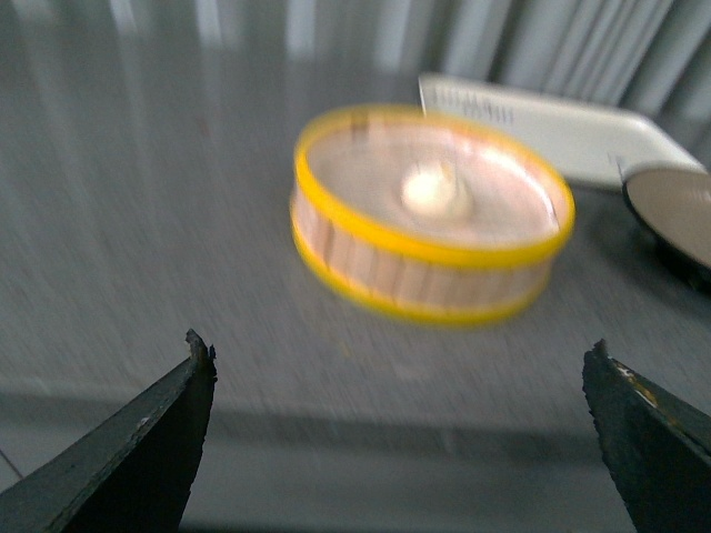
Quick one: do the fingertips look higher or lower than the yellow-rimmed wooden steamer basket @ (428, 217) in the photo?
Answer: lower
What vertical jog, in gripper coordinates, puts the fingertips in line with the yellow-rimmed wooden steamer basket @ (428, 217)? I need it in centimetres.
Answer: 6.5 down
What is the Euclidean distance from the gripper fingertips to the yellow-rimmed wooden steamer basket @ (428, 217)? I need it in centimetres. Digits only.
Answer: 25.7
